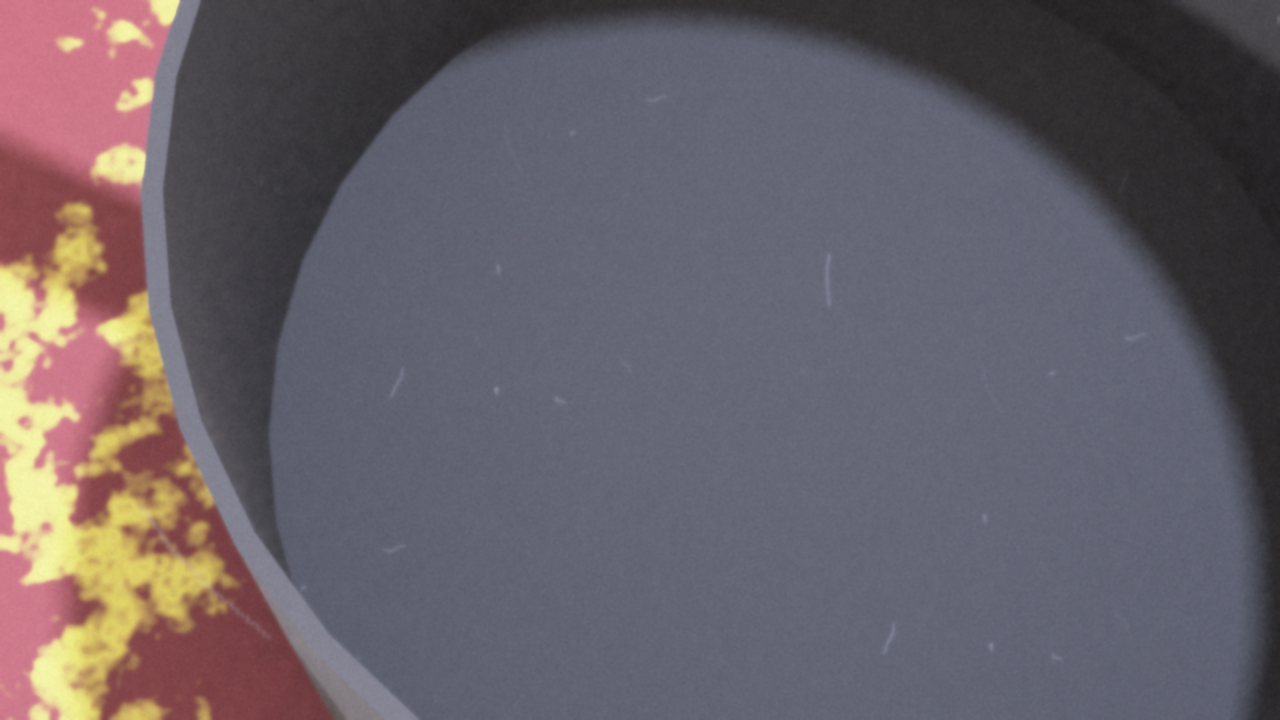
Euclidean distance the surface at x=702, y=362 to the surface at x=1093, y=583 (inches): 3.1
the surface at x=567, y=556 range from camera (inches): 18.2
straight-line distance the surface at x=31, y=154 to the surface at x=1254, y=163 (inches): 8.8
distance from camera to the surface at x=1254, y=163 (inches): 18.9
